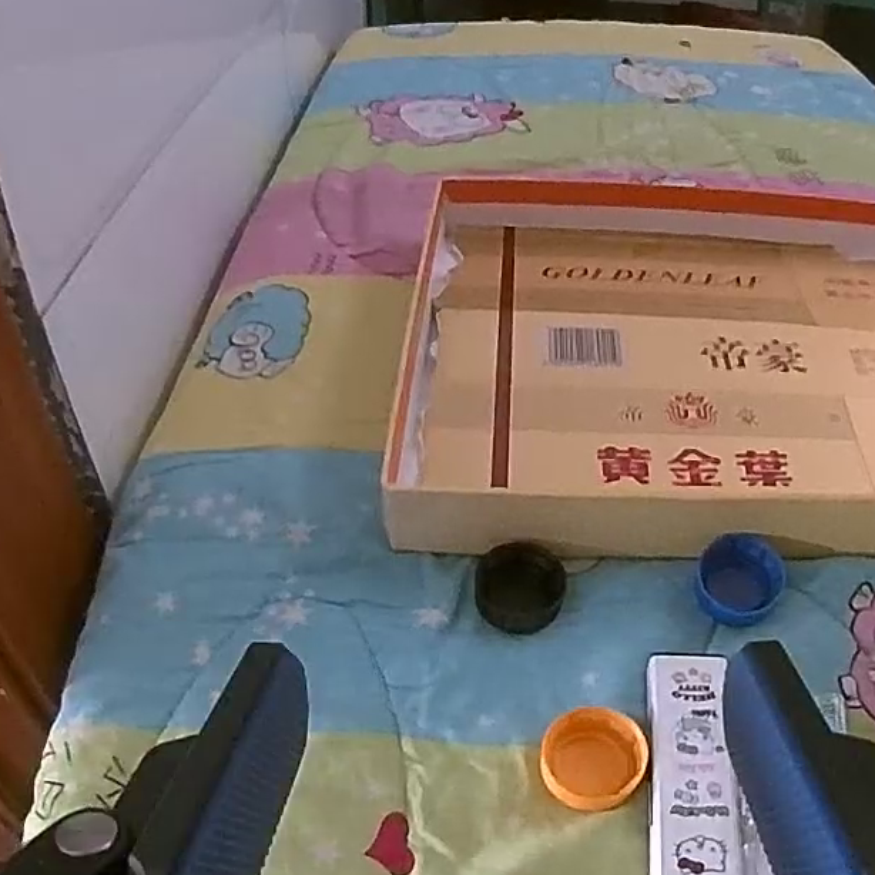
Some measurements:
which way does the black cap near x=516, y=583 move in the image to get to the orange cap near x=596, y=751, up or down?
down
From what you can see, is the black cap near x=516, y=583 too wide to fit between fingers opened to 6 cm?
No.
